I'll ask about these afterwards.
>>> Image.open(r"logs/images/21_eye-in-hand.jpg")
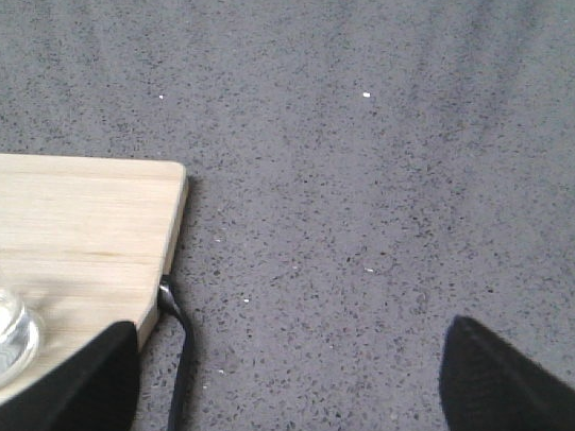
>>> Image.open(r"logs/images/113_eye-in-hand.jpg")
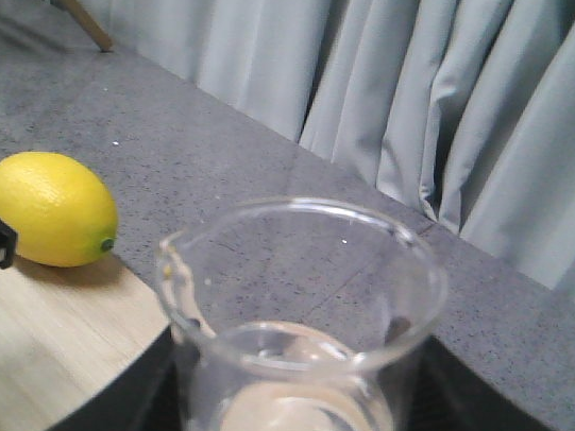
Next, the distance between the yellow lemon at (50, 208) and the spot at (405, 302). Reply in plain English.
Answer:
My estimate is 9.8 inches.
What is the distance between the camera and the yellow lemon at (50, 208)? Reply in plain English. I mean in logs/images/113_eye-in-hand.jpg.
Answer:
Somewhere near 11.6 inches.
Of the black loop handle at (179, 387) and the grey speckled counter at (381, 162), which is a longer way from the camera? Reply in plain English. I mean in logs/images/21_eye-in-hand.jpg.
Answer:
Probably the grey speckled counter.
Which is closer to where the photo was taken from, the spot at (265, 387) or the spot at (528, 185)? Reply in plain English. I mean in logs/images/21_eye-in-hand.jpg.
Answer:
Going with the spot at (265, 387).
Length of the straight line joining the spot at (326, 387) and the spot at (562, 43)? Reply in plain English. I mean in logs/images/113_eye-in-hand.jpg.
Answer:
About 19.5 inches apart.
